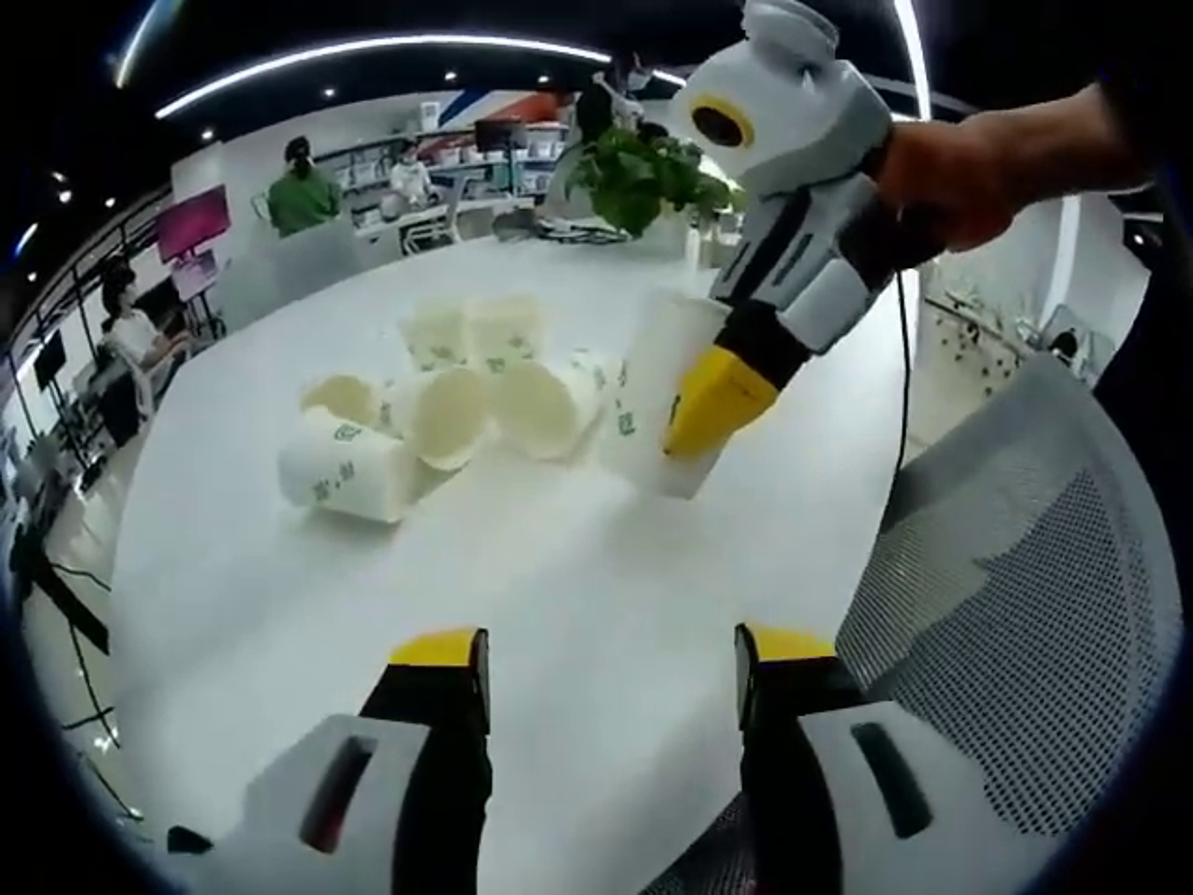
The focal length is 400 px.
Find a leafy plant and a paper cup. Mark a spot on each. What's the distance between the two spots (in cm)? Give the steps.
Leafy plant: pixel (630, 176), depth ≈ 61.9 cm
Paper cup: pixel (677, 330), depth ≈ 15.4 cm
Difference across the image ≈ 46.3 cm
Depth difference = 61.9 - 15.4 = 46.5 cm
Straight-line distance = √(difference across the image² + depth difference²) = √(46.3² + 46.5²) = 65.6 cm
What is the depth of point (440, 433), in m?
0.26
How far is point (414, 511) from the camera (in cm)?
24.1
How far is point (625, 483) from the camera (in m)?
0.26
